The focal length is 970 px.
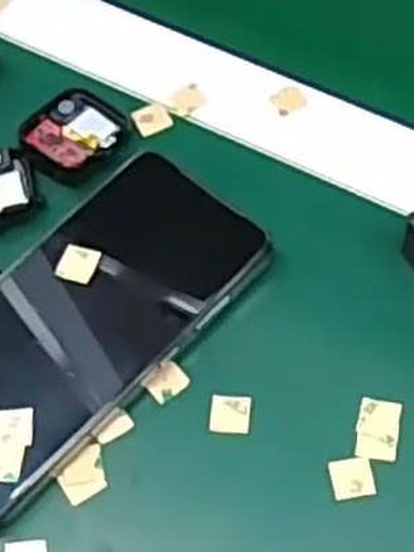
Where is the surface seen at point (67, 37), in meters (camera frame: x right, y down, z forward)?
(-0.067, -0.113, 0.491)

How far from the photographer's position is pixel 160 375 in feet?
1.27

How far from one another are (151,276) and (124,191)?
0.149ft

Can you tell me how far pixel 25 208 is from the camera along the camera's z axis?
1.422 feet

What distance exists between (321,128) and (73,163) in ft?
0.36

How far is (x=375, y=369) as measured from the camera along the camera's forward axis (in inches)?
15.03

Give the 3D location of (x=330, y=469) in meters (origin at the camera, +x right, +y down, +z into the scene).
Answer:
(0.047, 0.073, 0.362)

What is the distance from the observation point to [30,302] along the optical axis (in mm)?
398

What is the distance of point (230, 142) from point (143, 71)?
60 mm

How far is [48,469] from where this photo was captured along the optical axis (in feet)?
1.21

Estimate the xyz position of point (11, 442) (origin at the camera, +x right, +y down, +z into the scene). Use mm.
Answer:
(-75, 64, 369)

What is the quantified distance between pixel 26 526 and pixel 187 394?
3.19 inches

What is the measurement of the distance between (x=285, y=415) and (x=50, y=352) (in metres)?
0.10

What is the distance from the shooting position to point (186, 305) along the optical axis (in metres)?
0.39

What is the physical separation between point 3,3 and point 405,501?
12.56 inches

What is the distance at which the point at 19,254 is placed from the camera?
415 mm

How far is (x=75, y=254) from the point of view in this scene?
1.338 ft

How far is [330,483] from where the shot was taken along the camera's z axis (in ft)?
1.18
